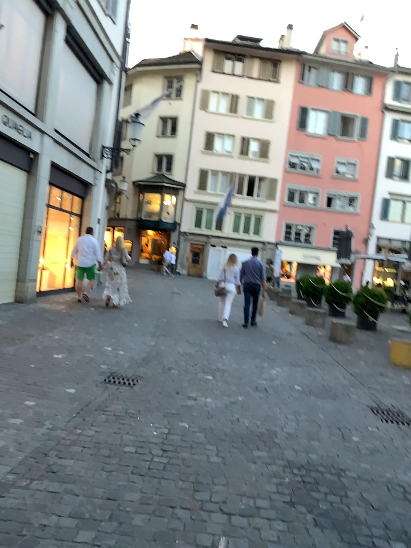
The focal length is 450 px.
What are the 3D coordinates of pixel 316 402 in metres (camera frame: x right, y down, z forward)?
(1.22, 1.46, 4.92)

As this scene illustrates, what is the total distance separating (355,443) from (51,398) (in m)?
2.68

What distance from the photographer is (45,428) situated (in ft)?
11.1

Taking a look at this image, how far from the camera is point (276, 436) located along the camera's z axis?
3723mm

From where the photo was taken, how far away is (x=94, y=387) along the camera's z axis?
4.52 m

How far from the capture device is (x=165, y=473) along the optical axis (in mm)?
2852

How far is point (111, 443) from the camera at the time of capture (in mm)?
3227

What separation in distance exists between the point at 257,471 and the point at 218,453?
32cm

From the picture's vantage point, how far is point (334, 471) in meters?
3.20

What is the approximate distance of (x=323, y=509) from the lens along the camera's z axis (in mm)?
2637

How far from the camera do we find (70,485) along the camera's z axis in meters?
2.60

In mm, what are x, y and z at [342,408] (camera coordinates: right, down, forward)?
(1475, 1508, 4859)

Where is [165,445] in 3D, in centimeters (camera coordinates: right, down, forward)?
(-29, 128, 328)

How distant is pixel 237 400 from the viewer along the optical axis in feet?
15.1
